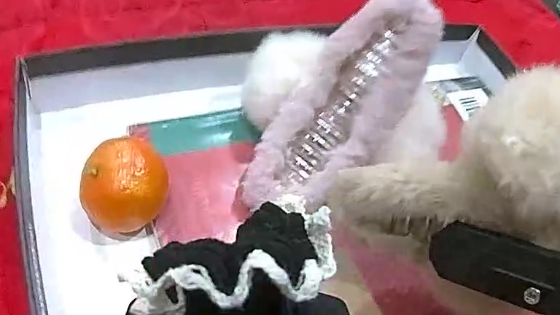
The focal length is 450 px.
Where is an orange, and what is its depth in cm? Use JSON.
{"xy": [125, 173], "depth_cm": 16.8}
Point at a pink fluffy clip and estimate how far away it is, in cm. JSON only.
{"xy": [335, 121], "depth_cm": 19.0}
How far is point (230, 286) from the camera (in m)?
0.088
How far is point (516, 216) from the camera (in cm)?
10.6
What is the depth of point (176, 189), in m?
0.200
